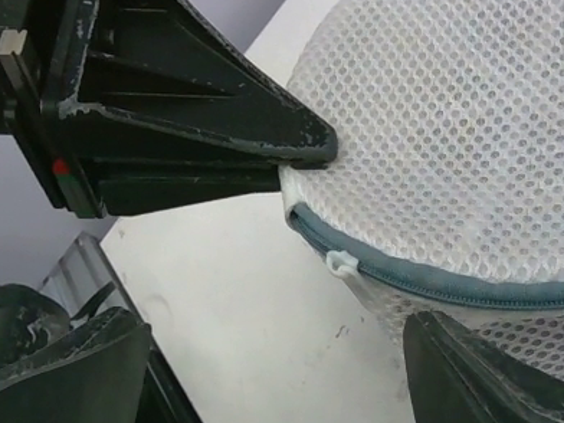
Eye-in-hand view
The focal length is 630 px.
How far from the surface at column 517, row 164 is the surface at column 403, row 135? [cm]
3.7
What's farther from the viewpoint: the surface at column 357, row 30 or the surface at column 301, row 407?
surface at column 301, row 407
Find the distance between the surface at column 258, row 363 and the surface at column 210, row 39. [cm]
25.5
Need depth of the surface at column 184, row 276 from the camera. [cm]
52.8
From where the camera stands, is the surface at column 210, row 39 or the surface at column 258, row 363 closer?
surface at column 210, row 39
